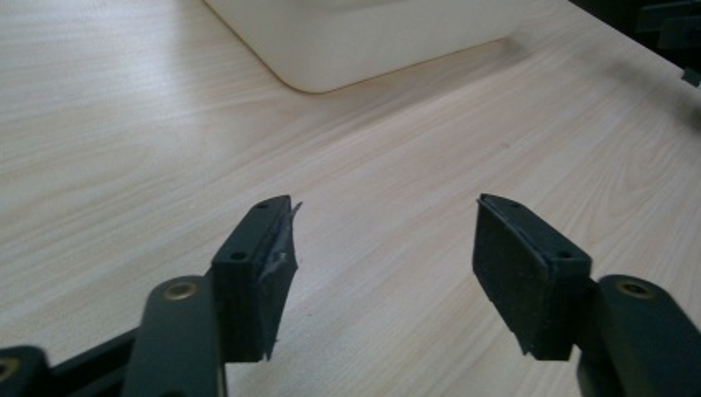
Find out if the pale wooden table seen at (x=124, y=149) is farther than 10 cm from the camera
Return JSON.
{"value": true}
Please identify which of the surface at (x=248, y=65) and the surface at (x=648, y=156) is nearest the camera. Return JSON.
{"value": "surface at (x=248, y=65)"}
Checking: how far is the cream container seen at (x=356, y=40) from my camera right now? Report lengths in centimetres. Return JSON.
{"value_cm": 20.8}
Distance of the surface at (x=209, y=224) from the lens? Report lengths in centimetres. Return JSON.
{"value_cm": 16.3}
is the surface at (x=43, y=23) further away than 10 cm from cam
Return JSON.
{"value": true}
